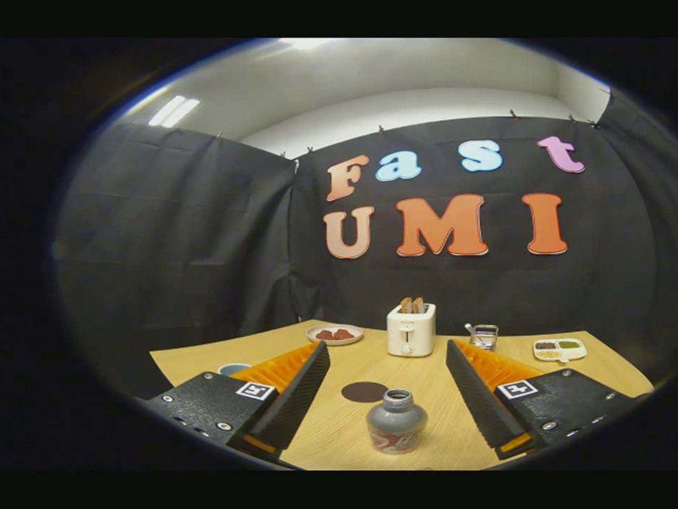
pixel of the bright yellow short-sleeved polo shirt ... not found
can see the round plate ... yes
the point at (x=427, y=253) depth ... 0.898 meters
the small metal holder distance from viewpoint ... 0.531 meters
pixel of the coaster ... (x=364, y=390)
